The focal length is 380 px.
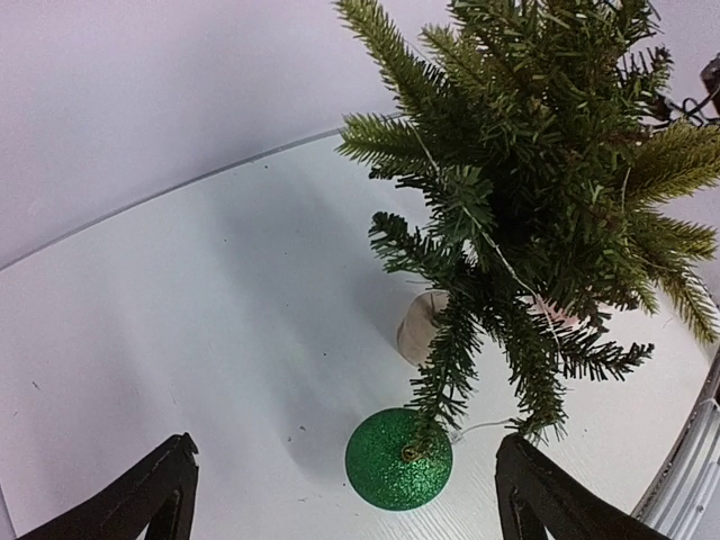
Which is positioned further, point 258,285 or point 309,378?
point 258,285

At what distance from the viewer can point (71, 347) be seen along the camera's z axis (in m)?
0.36

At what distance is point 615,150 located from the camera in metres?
0.13

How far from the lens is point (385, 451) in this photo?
223 mm

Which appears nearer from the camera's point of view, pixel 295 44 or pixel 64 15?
pixel 64 15

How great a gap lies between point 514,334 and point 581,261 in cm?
8.5

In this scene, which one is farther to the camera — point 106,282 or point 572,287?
point 106,282

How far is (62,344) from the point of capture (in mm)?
357

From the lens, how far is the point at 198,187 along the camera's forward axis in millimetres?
507

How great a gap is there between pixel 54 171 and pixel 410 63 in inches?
17.73

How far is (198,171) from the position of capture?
1.742 ft

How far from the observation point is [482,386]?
39.7 centimetres

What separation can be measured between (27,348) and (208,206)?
307 mm

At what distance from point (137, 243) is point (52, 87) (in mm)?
226

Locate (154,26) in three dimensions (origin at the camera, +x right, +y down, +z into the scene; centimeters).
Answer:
(-21.5, -26.1, 32.9)

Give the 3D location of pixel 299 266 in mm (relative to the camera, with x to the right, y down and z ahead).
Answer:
(-59, 3, 456)

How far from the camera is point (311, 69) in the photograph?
0.50 m

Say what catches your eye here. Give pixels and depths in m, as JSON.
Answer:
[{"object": "green glitter ball", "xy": [399, 459], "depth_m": 0.218}]
